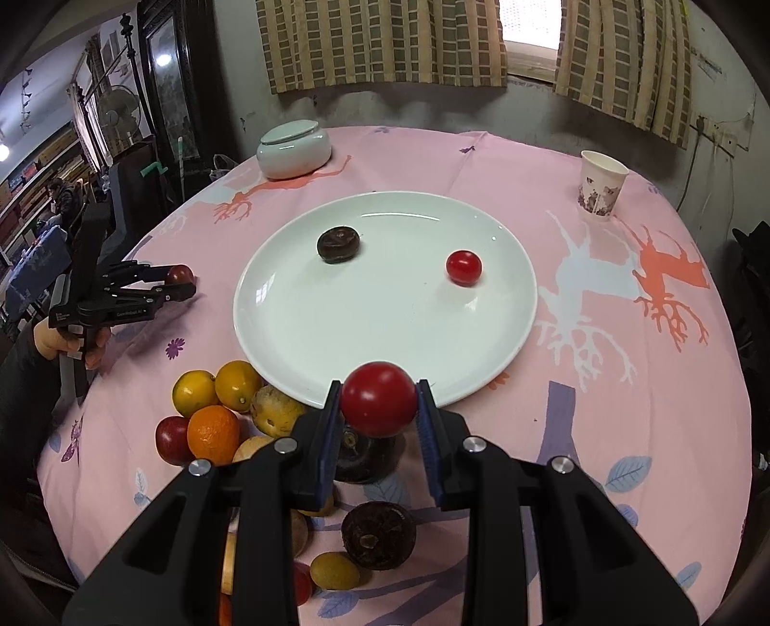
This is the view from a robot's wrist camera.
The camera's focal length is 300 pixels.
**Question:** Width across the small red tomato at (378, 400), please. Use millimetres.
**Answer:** Looks like 28 millimetres.

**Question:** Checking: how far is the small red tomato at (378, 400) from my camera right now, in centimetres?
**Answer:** Around 10.0 centimetres.

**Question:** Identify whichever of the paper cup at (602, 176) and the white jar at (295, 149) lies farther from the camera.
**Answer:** The white jar, it's more distant.

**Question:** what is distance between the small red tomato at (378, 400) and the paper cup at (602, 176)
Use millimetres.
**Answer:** Around 381 millimetres.

